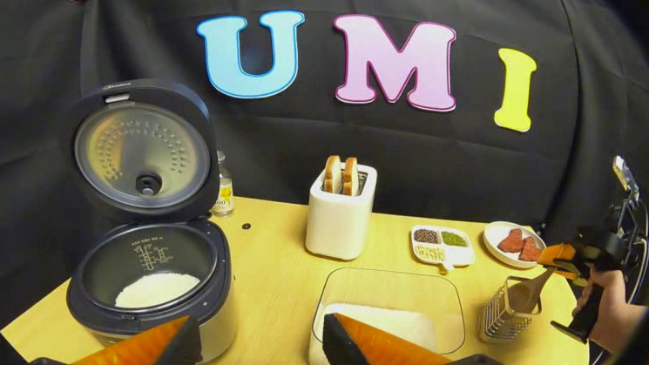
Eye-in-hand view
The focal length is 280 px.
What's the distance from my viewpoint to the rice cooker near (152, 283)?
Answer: 374 mm.
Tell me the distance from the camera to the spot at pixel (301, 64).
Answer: 726 mm.
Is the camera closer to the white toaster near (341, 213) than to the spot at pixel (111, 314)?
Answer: Nope.
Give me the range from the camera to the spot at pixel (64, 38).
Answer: 534 mm.
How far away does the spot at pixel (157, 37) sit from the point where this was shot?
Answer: 699 mm.
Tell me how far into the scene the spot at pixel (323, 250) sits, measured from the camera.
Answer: 572 mm.
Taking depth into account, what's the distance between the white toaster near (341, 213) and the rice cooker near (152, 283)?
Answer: 374 mm.
